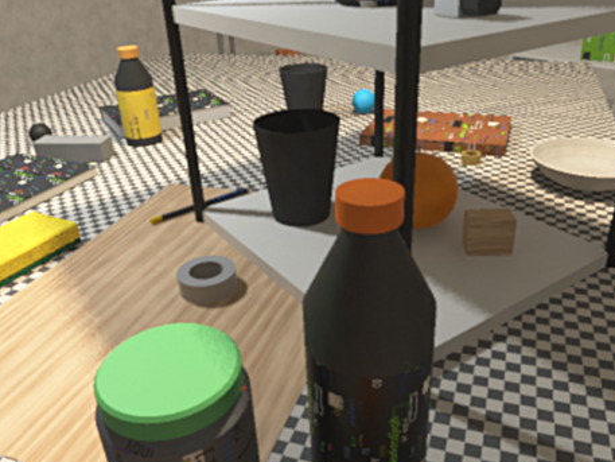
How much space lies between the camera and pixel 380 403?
0.259 m

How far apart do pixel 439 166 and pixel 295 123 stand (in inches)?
6.65

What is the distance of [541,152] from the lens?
742 millimetres

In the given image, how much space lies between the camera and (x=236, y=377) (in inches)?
10.65

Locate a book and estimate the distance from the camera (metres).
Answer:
(450,132), 0.851 metres

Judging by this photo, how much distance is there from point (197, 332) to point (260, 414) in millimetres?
117

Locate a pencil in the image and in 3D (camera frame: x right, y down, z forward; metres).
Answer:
[190,208], at (-0.140, -0.027, 0.680)

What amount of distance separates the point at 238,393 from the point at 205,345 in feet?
0.104

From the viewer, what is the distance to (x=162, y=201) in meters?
0.716

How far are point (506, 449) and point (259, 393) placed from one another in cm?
17.0

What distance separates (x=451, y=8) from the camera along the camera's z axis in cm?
38.9

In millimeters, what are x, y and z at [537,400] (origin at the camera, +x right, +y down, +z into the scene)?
(159, 117, 388)

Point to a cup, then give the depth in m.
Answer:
(303, 85), 0.931 m

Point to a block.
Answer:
(489, 232)

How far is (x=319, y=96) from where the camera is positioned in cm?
95.3

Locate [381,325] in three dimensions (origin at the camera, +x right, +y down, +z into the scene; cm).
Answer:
(3.2, 4.1, 24.3)

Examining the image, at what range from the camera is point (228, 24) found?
0.463 meters

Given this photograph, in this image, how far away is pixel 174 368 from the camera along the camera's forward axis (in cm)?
27.6
